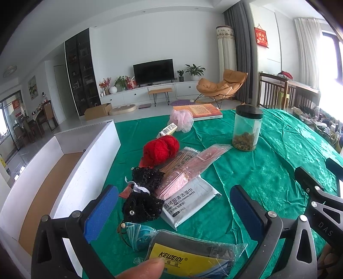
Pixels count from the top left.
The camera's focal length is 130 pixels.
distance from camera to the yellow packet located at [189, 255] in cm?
Roughly 11.8 cm from the viewpoint.
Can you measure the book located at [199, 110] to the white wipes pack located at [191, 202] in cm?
Close to 45.7 cm.
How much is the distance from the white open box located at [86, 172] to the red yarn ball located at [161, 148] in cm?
It's about 18.2 cm.
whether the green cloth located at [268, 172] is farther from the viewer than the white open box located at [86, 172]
Yes.
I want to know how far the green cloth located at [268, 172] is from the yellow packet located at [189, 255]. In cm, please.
About 28.2 cm, straight-line.
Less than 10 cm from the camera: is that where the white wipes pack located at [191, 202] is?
No.
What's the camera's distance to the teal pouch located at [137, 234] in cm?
16.2 cm.
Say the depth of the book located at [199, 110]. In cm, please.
58.5 cm or so.
